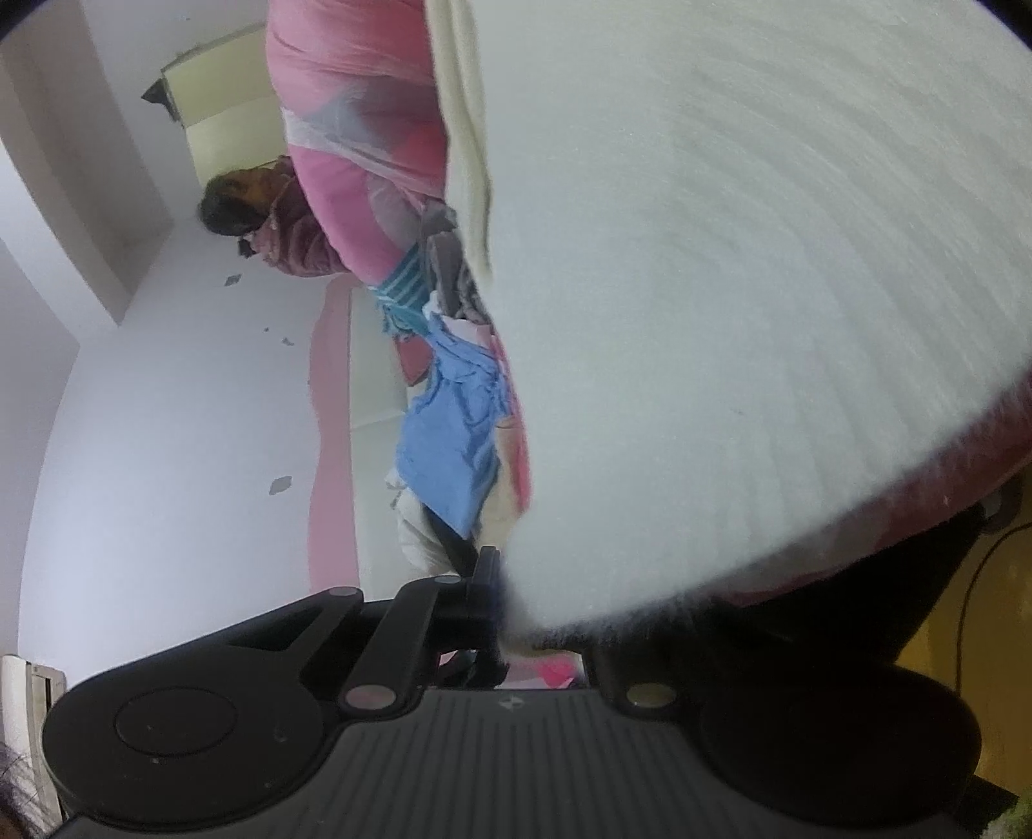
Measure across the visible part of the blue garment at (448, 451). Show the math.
True size ≈ 23.1 cm
Edge pixels: (434, 512), (475, 345)
Apparent size = √((475 − 434)² + (512 − 345)²) = 172 px
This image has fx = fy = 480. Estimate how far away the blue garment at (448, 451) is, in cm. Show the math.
Distance = focal length × true size / apparent size = 480 × 23.1 / 172 = 64.5 cm
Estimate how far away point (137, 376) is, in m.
1.66
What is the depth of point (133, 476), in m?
1.41
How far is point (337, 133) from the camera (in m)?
0.55
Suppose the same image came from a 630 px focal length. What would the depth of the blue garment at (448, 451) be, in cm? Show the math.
Distance = focal length × true size / apparent size = 630 × 23.1 / 172 = 84.6 cm
